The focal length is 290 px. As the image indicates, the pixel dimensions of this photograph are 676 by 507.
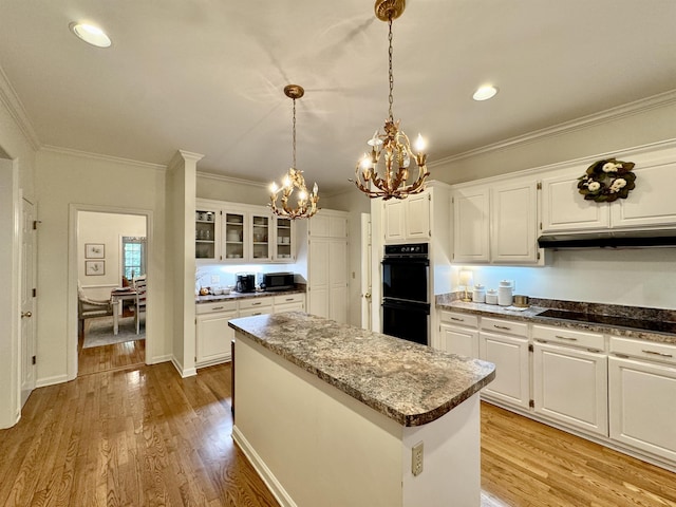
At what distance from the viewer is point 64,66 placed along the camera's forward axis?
1.94m

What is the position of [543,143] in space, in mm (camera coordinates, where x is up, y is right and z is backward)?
(1119, 2083, -2980)

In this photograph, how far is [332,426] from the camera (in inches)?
54.2

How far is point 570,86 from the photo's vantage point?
7.16ft

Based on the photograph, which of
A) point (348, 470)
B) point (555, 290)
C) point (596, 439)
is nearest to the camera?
point (348, 470)

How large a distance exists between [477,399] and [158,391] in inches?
128

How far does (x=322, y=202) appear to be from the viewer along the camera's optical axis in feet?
19.3

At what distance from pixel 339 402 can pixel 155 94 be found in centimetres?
255

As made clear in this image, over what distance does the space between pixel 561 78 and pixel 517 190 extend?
1025 millimetres

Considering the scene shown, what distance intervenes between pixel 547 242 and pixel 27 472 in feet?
14.2

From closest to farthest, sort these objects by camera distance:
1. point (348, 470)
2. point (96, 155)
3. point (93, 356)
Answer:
point (348, 470), point (96, 155), point (93, 356)

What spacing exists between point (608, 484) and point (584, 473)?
120 millimetres

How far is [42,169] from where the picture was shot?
10.9 feet

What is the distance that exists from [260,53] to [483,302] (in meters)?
3.06

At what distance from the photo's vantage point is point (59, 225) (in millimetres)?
3396

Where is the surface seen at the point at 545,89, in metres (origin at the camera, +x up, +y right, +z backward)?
(1.24, 1.57, -2.22)

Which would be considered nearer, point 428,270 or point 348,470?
point 348,470

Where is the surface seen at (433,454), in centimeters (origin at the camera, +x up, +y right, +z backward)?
(-81, 39, -119)

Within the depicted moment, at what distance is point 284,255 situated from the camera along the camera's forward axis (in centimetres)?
500

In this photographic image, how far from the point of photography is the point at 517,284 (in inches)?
124

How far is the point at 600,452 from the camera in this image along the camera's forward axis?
218cm

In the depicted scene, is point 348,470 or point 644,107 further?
point 644,107

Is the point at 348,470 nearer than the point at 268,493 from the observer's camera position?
Yes
